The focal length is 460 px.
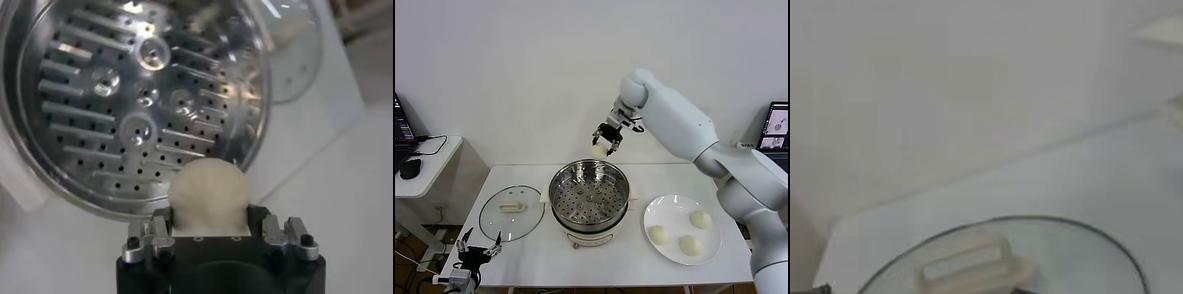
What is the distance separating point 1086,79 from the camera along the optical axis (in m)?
0.647

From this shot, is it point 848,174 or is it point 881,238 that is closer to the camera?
point 881,238

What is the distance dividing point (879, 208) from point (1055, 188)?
0.256 meters

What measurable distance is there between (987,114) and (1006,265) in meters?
0.293

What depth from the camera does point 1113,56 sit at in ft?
2.104

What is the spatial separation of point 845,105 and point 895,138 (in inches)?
3.26

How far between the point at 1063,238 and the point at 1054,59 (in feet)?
0.850

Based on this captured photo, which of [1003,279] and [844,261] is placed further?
[844,261]

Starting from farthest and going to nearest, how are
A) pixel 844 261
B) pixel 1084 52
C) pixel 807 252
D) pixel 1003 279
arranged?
pixel 807 252 > pixel 1084 52 > pixel 844 261 > pixel 1003 279

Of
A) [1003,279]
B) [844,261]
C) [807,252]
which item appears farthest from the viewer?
[807,252]

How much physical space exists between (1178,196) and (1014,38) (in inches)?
10.74

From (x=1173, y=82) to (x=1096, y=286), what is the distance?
36.1 centimetres

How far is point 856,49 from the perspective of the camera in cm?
59.9

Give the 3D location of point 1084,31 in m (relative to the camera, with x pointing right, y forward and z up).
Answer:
(0.120, 0.625, 0.144)

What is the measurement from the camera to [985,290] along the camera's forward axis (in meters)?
0.386

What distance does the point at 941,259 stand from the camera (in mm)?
385

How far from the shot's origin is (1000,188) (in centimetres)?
60.7

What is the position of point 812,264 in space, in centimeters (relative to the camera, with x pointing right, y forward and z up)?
(-27.7, 69.7, -18.6)

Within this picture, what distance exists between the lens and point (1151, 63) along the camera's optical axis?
0.649 m

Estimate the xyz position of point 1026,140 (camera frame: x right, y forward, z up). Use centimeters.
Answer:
(5.1, 66.7, 0.9)

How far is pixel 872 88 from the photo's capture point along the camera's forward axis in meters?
0.618

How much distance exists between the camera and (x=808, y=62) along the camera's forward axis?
596 millimetres
